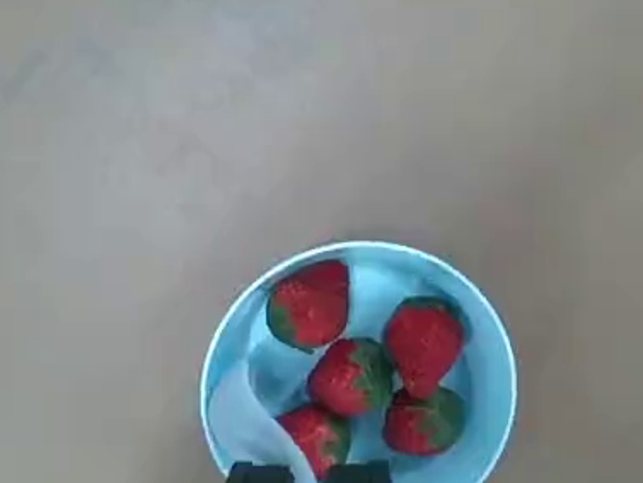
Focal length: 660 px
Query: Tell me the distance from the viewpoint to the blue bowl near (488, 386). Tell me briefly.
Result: Approximately 25.9 cm.
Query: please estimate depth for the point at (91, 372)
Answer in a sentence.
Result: Its depth is about 28.7 cm.
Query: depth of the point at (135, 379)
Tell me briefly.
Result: Depth: 28.8 cm.
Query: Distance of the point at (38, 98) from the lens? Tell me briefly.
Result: About 27.8 cm.
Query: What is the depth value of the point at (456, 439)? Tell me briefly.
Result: Somewhere near 26.1 cm.
